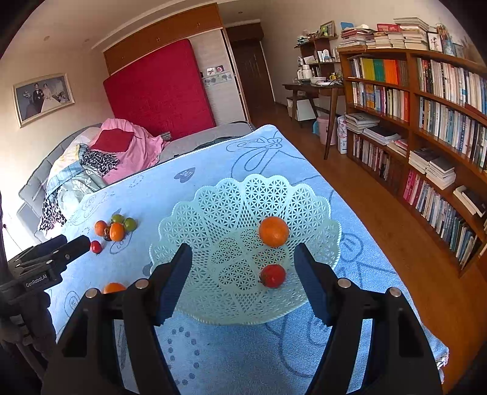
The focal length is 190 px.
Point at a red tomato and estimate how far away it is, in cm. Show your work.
Location: (272, 276)
Edge pixels: (263, 285), (282, 266)
Size in the image = √((282 - 263)² + (285 - 266)²) = 27 px
Real size ≈ 2.8 cm
Distance = focal length × real size / size in the image = 190 × 2.8 / 27 = 19.7 cm
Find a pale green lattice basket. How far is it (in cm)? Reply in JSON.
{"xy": [243, 213], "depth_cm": 28.9}
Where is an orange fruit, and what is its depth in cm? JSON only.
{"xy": [273, 231], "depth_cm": 22.7}
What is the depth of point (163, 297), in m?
0.07
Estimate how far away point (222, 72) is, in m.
2.87
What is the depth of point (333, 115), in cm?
150.5
